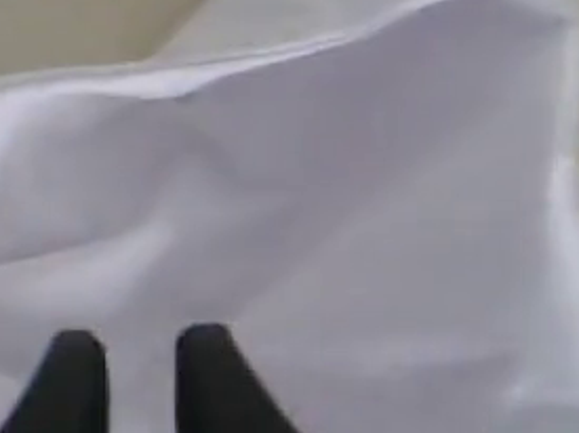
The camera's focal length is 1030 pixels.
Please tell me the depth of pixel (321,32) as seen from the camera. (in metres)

~0.29m

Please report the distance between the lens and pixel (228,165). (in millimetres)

~282mm

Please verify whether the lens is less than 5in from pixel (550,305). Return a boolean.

false

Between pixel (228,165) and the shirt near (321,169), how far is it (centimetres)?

~3cm

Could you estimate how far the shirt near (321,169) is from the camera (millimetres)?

~292mm

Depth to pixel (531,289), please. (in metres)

~0.31m

